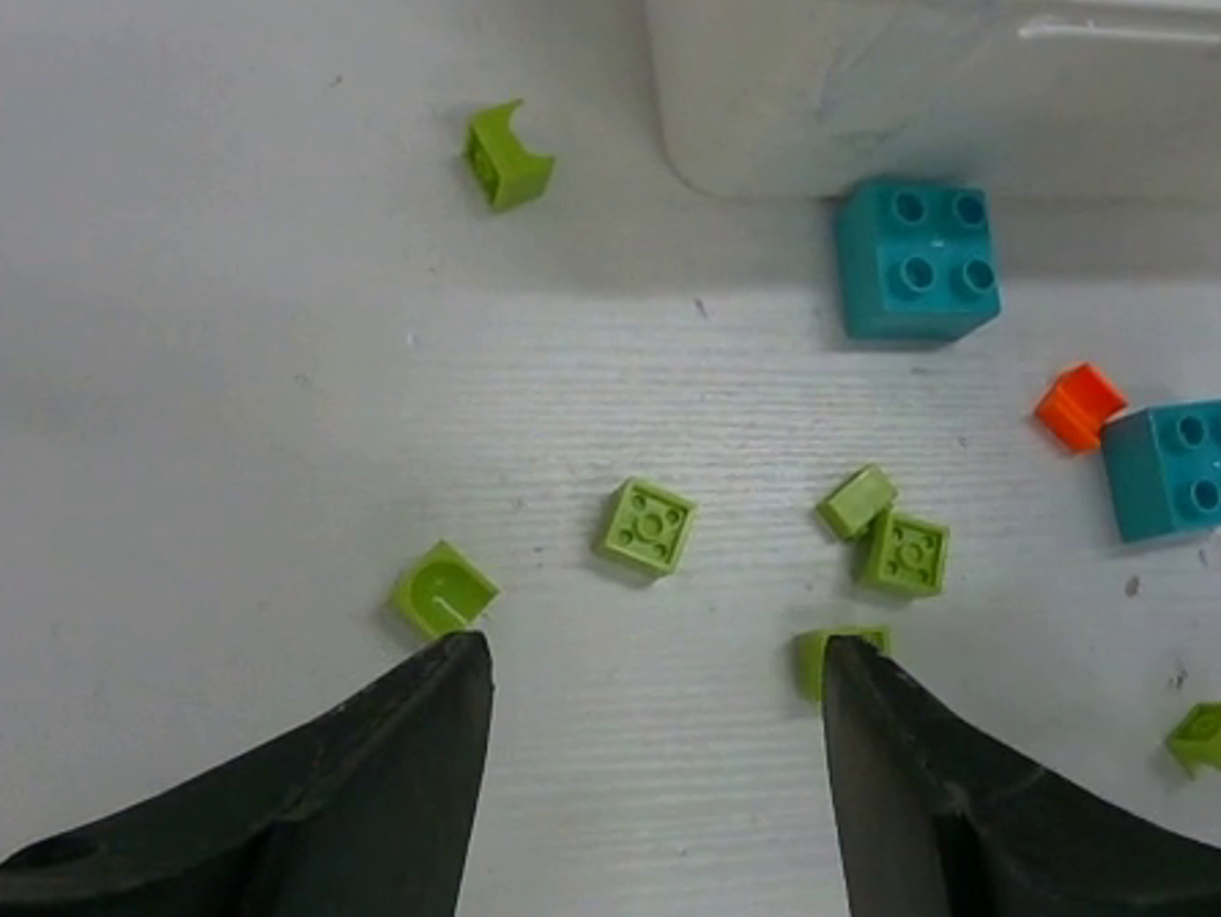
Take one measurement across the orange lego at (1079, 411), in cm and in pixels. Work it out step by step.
Actual size ≈ 1.9 cm
Opposite edges: (1057, 434), (1109, 382)
Apparent size = √((1109 − 1057)² + (434 − 382)²) = 74 px
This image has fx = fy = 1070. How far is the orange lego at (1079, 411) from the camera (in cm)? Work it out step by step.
Distance = focal length × actual size ÷ apparent size = 1070 × 1.9 ÷ 74 = 27.5 cm
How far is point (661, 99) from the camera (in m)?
0.248
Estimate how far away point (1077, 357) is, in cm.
27.9
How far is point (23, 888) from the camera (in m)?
0.061
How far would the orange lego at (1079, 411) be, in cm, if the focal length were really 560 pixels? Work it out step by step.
Distance = focal length × actual size ÷ apparent size = 560 × 1.9 ÷ 74 = 14.4 cm
